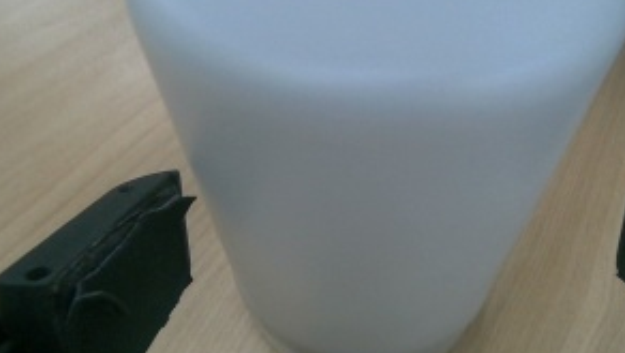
What's the depth to the spot at (71, 157)?
=> 0.207 meters
In terms of depth, which comes first from the camera: the spot at (7, 264) or the cylinder seen at (379, 137)?
=> the cylinder seen at (379, 137)
Would you say the spot at (251, 50) lies more than 0.03 meters from where the camera is? Return a boolean.
=> true
